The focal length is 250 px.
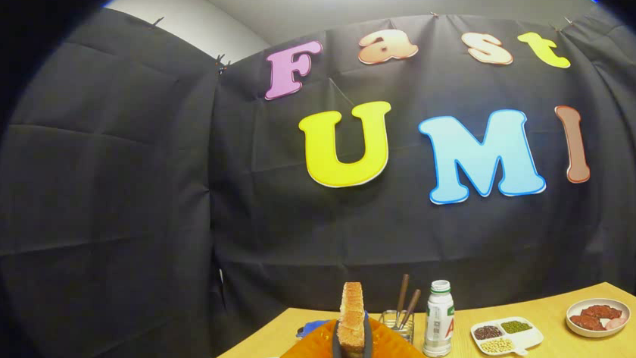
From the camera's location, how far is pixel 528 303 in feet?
1.40

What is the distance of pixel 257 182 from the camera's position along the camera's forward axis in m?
0.87

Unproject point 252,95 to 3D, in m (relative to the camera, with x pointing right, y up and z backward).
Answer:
(-0.285, 0.412, -0.984)

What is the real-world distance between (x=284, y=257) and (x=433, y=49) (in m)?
0.98

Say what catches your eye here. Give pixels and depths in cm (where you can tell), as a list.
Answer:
- white bottle [439, 319]: 33.9 cm
- wooden table [613, 353]

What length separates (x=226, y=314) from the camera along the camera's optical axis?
86.6cm

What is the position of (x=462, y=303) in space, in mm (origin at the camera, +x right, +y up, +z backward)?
(400, -386, -519)

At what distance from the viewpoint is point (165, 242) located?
0.74m

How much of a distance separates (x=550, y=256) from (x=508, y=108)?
1.719ft

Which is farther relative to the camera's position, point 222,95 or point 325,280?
point 222,95

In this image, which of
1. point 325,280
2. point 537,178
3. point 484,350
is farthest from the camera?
point 325,280

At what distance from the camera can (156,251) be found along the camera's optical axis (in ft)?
2.29

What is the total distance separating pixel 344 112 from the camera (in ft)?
2.60

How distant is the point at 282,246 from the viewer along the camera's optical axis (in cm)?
79.3

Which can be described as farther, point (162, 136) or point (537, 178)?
point (162, 136)

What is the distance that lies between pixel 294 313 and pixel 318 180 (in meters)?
0.50

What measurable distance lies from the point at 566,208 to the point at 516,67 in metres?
0.56

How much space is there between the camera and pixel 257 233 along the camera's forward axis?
84.3 centimetres
